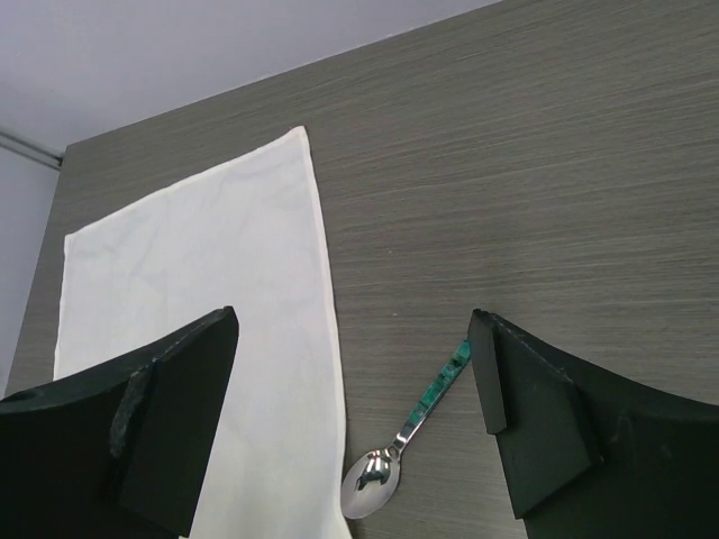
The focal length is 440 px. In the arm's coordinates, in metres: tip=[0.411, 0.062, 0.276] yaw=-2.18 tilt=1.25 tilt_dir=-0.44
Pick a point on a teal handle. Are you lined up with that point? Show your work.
Teal handle: at (451, 371)
Going straight down, the gripper lands at: (499, 381)
Error right in the image ≈ -0.038 m
Error up in the image ≈ 0.009 m
Image right, in the arm's axes = (cos(yaw), sin(yaw)) = (cos(-2.18), sin(-2.18)) = (-0.572, -0.820)
Image up, in the arm's axes = (-sin(yaw), cos(yaw)) = (0.820, -0.572)
Move = error right × image right + error up × image up = -0.038 × (-0.572, -0.820) + 0.009 × (0.820, -0.572) = (0.029, 0.026) m
New position = tip + move = (0.411, 0.062) + (0.029, 0.026) = (0.440, 0.088) m
Distance to move = √(0.029² + 0.026²) = 0.039 m
Lined up (within 0.02 m)? 0.039 ≥ 0.02, so no
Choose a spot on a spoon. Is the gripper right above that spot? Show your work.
Spoon: at (371, 482)
Going straight down, the gripper lands at: (499, 381)
Error right in the image ≈ -0.108 m
Error up in the image ≈ -0.081 m
Image right, in the arm's axes = (cos(yaw), sin(yaw)) = (cos(-2.18), sin(-2.18)) = (-0.572, -0.820)
Image up, in the arm's axes = (-sin(yaw), cos(yaw)) = (0.820, -0.572)
Move = error right × image right + error up × image up = -0.108 × (-0.572, -0.820) + (-0.081) × (0.820, -0.572) = (-0.005, 0.135) m
New position = tip + move = (0.411, 0.062) + (-0.005, 0.135) = (0.406, 0.197) m
Distance to move = √((-0.005)² + 0.135²) = 0.135 m
Lined up (within 0.02 m)? 0.135 ≥ 0.02, so no
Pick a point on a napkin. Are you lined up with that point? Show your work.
Napkin: at (230, 236)
Going straight down, the gripper lands at: (499, 381)
Error right in the image ≈ -0.309 m
Error up in the image ≈ 0.186 m
Image right, in the arm's axes = (cos(yaw), sin(yaw)) = (cos(-2.18), sin(-2.18)) = (-0.572, -0.820)
Image up, in the arm's axes = (-sin(yaw), cos(yaw)) = (0.820, -0.572)
Move = error right × image right + error up × image up = -0.309 × (-0.572, -0.820) + 0.186 × (0.820, -0.572) = (0.329, 0.147) m
New position = tip + move = (0.411, 0.062) + (0.329, 0.147) = (0.740, 0.209) m
Distance to move = √(0.329² + 0.147²) = 0.360 m
Lined up (within 0.02 m)? 0.360 ≥ 0.02, so no
